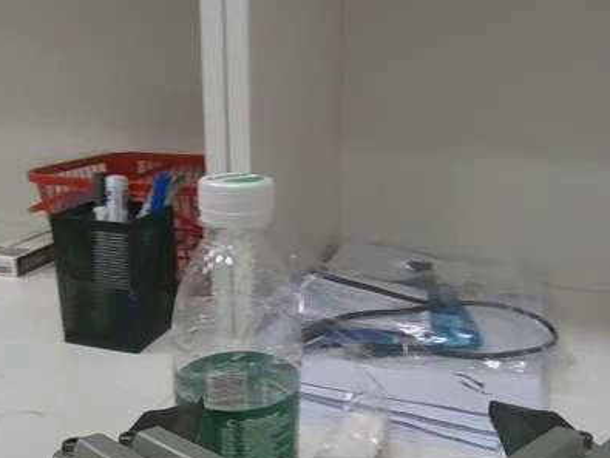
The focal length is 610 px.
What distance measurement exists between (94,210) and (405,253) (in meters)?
0.332

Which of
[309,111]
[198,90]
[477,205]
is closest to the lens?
[309,111]

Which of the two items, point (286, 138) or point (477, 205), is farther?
point (477, 205)

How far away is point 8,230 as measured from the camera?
0.844m

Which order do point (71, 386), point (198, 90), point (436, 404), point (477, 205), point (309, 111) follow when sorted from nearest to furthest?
point (436, 404)
point (71, 386)
point (309, 111)
point (477, 205)
point (198, 90)

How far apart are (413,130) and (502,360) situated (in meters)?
0.301

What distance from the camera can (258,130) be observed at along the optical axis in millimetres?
482

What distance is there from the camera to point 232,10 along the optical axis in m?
0.447

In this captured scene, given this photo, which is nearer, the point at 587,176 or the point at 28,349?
the point at 28,349

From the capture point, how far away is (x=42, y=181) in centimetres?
61.5

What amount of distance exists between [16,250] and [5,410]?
322 mm

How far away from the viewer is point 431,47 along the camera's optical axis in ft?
2.091

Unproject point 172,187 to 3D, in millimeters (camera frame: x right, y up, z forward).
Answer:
(-111, 34, 517)

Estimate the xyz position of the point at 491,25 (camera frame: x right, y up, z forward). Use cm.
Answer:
(18.7, 20.3, 61.2)

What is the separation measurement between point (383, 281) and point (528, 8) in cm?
30.4

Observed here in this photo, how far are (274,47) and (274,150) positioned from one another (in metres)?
0.082

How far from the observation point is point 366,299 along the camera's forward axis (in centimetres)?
49.1

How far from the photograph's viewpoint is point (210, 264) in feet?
0.846

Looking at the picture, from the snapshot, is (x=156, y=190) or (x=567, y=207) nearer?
(x=156, y=190)

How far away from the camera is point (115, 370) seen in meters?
0.459

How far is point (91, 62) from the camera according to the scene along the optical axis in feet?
2.526

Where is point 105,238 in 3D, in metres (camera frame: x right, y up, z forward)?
(-0.153, -0.008, 0.468)

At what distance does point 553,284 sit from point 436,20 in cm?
30.6
